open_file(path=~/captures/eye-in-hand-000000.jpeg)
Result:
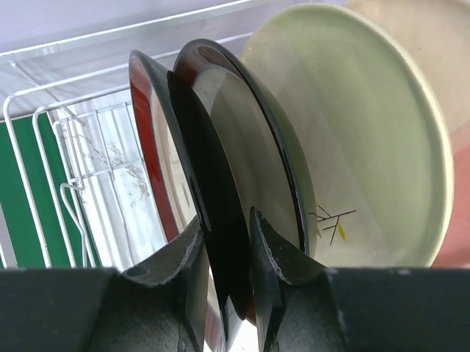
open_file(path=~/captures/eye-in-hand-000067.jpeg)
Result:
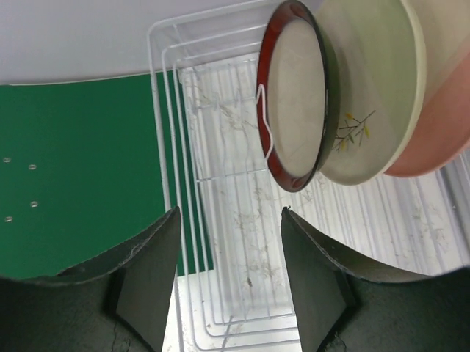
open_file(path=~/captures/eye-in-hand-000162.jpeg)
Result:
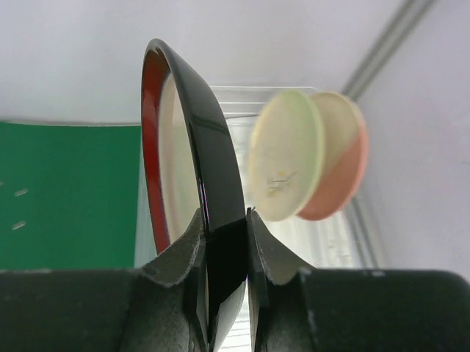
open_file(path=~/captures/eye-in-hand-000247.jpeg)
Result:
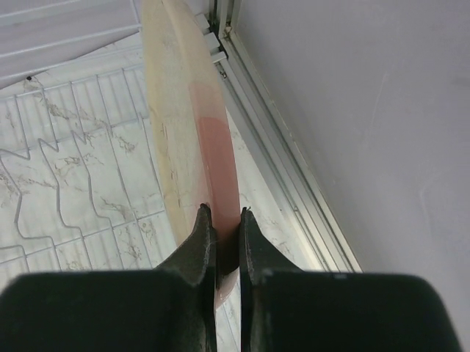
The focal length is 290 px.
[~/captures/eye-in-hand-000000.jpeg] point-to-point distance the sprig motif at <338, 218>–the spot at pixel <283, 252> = 124 millimeters
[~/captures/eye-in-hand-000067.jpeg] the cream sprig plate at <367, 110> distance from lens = 284 millimeters
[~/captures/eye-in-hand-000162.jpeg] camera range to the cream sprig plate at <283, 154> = 465 millimeters
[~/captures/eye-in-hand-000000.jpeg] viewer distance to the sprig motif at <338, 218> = 199 millimeters
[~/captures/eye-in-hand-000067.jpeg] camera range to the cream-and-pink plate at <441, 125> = 258 millimeters
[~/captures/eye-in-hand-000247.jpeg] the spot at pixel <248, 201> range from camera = 350 millimeters
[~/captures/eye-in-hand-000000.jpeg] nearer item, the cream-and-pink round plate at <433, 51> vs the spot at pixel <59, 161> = the cream-and-pink round plate at <433, 51>
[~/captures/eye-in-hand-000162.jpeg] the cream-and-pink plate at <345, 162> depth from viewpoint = 405 millimeters
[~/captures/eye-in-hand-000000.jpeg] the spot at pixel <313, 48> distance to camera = 178 millimeters
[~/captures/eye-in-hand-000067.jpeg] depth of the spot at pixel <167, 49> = 408 millimeters
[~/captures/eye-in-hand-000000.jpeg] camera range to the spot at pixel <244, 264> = 131 millimeters
